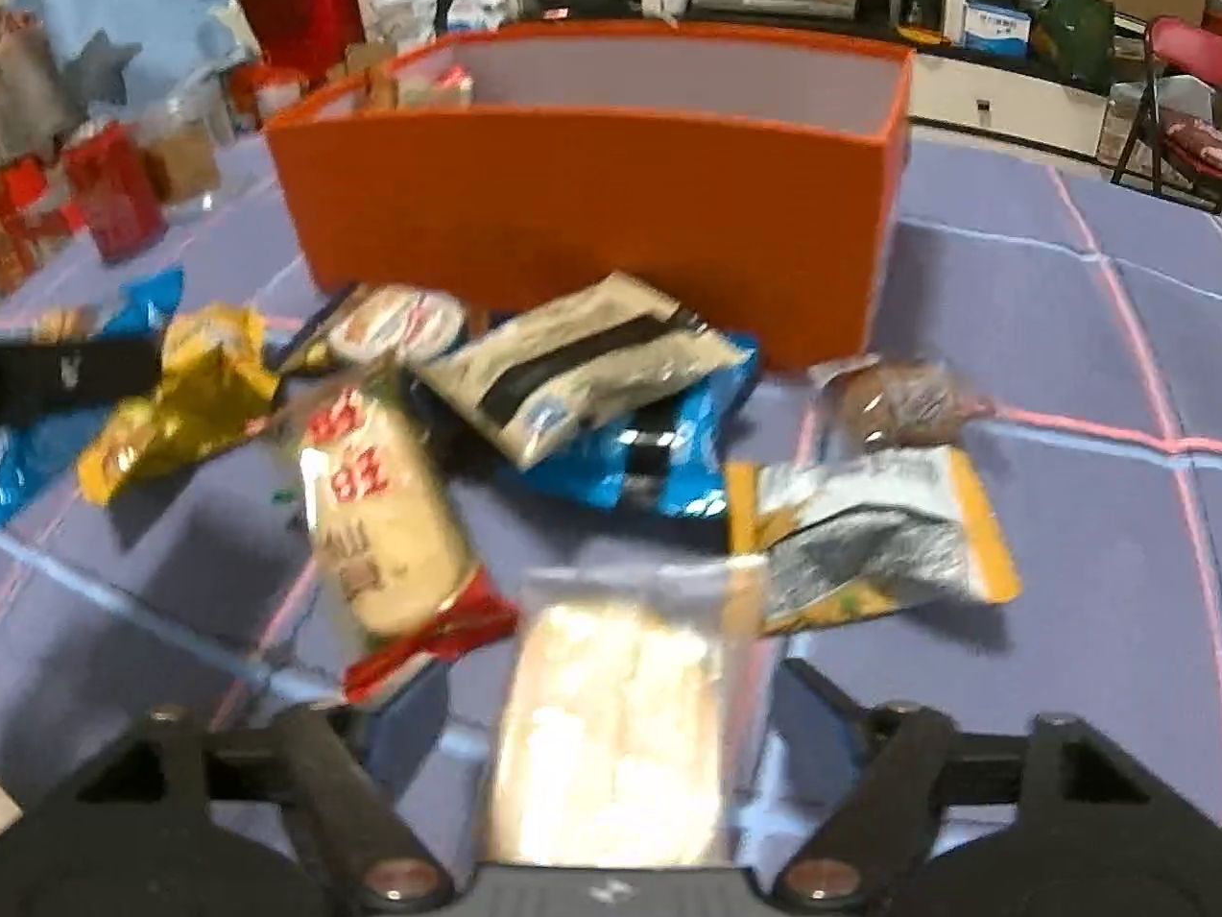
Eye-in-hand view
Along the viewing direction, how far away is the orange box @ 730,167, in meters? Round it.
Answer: Roughly 0.22 meters.
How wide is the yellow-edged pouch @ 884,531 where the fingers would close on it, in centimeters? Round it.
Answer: Maybe 5 centimeters.
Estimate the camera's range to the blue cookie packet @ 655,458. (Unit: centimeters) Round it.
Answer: Its depth is about 22 centimeters.
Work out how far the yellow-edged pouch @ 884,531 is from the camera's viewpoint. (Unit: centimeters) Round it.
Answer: That's 19 centimeters.
